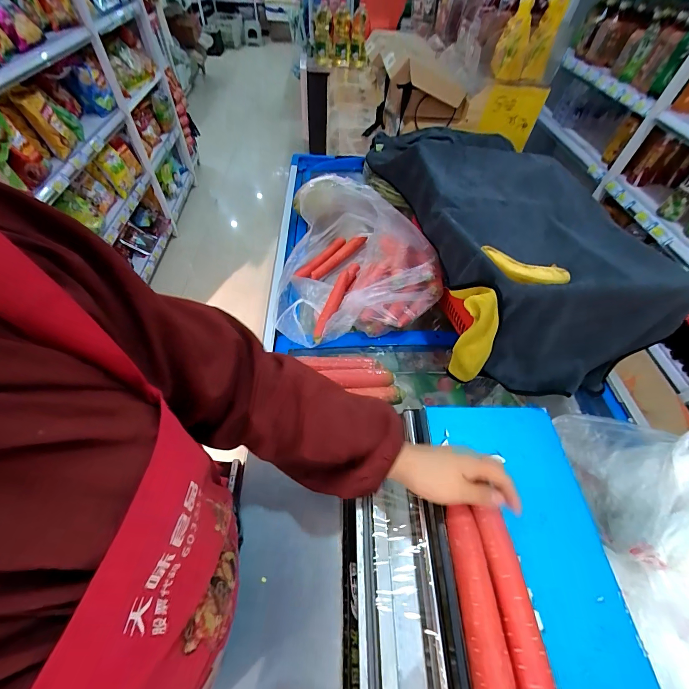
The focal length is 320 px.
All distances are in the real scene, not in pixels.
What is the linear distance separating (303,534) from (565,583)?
30.0 centimetres

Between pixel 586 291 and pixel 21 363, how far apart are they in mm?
693

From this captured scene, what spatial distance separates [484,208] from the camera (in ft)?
2.369

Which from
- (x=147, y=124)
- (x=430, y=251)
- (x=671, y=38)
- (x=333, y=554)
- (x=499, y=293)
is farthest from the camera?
(x=147, y=124)

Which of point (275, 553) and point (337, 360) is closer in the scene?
point (275, 553)

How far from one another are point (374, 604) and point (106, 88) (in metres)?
2.406

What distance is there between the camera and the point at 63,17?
1.344 meters

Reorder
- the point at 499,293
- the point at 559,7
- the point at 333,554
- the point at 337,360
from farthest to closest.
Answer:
the point at 559,7
the point at 337,360
the point at 499,293
the point at 333,554

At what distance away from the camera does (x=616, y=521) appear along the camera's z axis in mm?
483

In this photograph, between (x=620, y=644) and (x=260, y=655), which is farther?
(x=260, y=655)

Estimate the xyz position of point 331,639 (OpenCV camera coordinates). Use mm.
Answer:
(-15, 328, 359)

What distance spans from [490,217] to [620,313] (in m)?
0.321

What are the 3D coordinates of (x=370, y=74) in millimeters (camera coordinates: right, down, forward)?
(163, -1723, 2056)

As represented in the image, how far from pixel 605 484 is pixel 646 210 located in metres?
1.273

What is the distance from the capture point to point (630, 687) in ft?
0.953

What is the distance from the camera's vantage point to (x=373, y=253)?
76.8cm

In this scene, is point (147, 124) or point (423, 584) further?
point (147, 124)

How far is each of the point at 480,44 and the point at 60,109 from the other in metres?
1.756

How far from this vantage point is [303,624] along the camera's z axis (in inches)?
14.56

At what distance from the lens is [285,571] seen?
405 mm

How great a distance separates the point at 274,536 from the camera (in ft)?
1.402

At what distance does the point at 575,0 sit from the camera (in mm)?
1701

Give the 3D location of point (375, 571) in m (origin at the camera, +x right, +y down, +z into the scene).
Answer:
(0.033, 0.242, 0.343)
